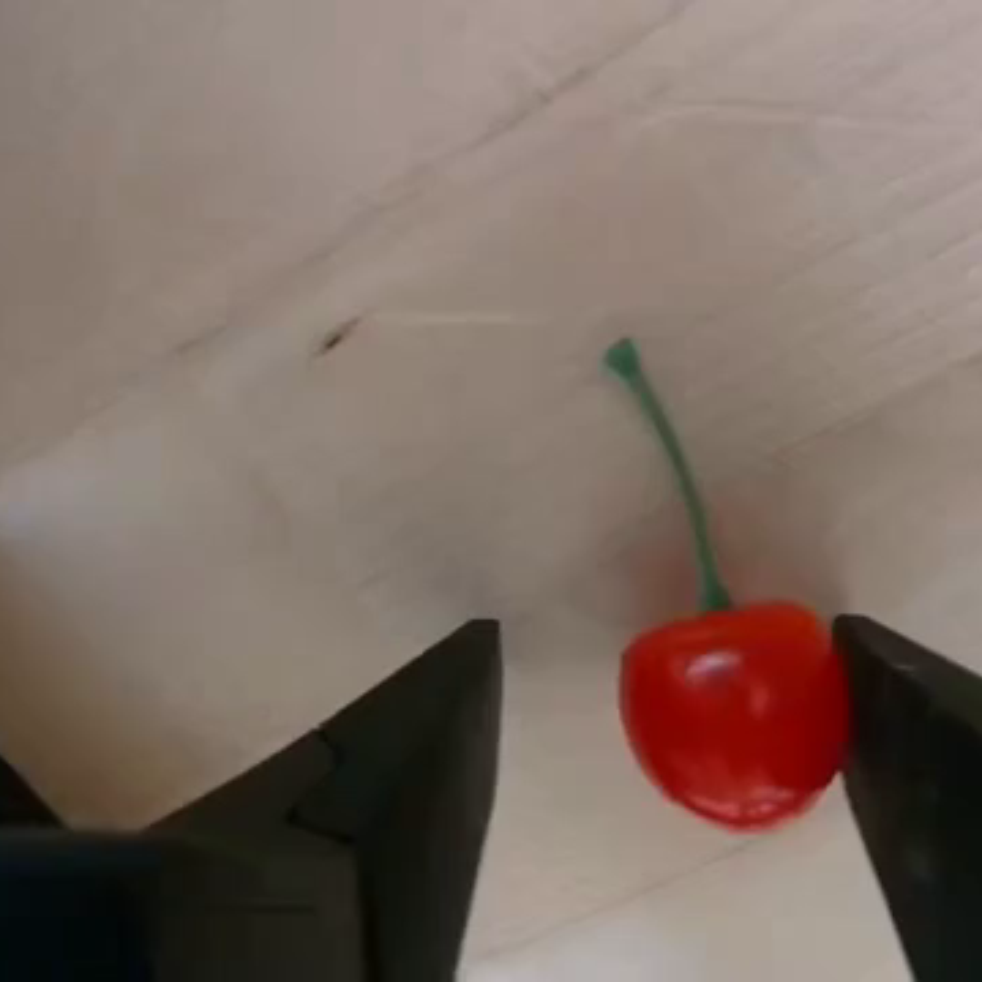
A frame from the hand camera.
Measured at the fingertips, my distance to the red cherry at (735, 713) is 0.7 in.
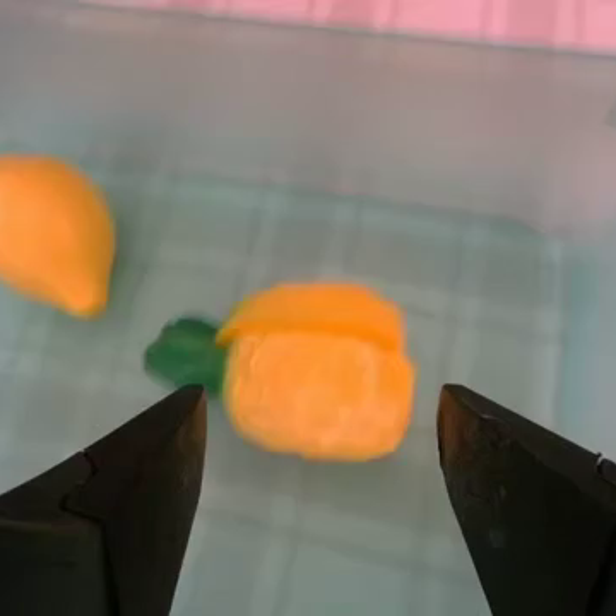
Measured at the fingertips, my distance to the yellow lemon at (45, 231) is 4.3 in.
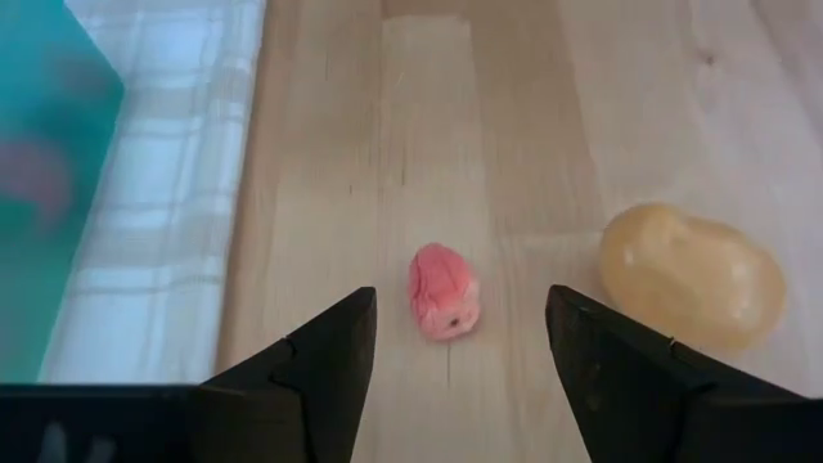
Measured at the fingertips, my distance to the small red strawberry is 1.4 in.
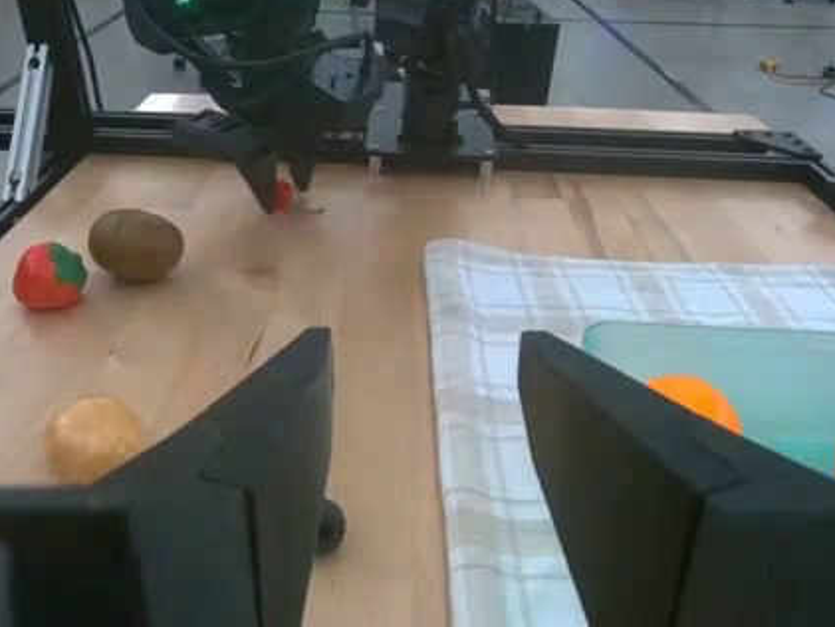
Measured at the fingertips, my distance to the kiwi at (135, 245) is 14.5 in.
